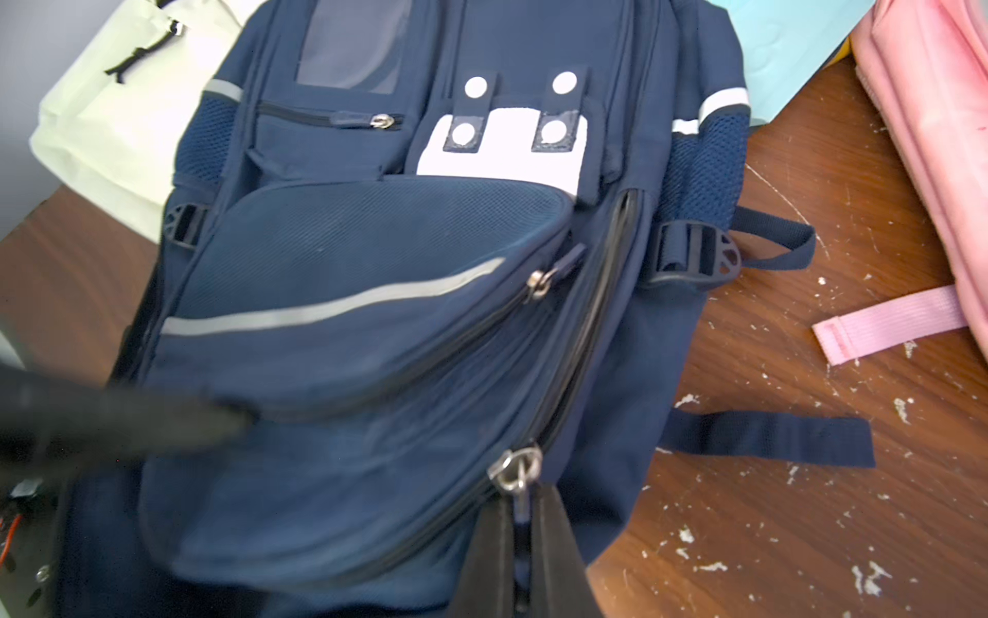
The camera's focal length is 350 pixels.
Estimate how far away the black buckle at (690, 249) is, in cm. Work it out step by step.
Real span ~ 2.7 cm
Edge pixels: (689, 284), (692, 221)
Span in pixels = sqrt((692 - 689)**2 + (284 - 221)**2) = 63 px
Distance = focal length * real span / span in pixels = 350 * 2.7 / 63 = 15.0 cm
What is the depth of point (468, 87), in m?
0.18
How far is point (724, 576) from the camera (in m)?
0.19
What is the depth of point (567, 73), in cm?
16.4
